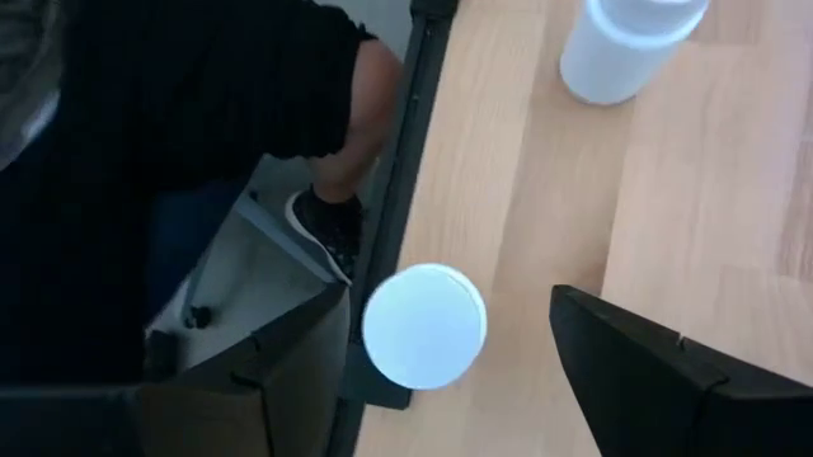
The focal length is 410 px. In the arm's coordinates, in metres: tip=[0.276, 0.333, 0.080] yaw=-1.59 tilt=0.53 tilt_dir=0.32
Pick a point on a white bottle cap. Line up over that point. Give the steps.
White bottle cap: pixel (424, 324)
Where the gripper would land: (450, 299)
Error right in the picture ≈ -0.008 m
Error up in the picture ≈ -0.007 m
Picture right, in the arm's axes = (cos(yaw), sin(yaw)) = (cos(-1.59), sin(-1.59)) = (-0.019, -1.000)
Picture up, in the arm's axes = (-sin(yaw), cos(yaw)) = (1.000, -0.019)
Move = error right × picture right + error up × picture up = -0.008 × (-0.019, -1.000) + (-0.007) × (1.000, -0.019) = (-0.007, 0.008) m
Target = tip + move = (0.276, 0.333) + (-0.007, 0.008) = (0.269, 0.341) m
Distance to move = √((-0.007)² + 0.008²) = 0.011 m
Lined up to begin with (within 0.02 m)? 0.011 < 0.02, so yes
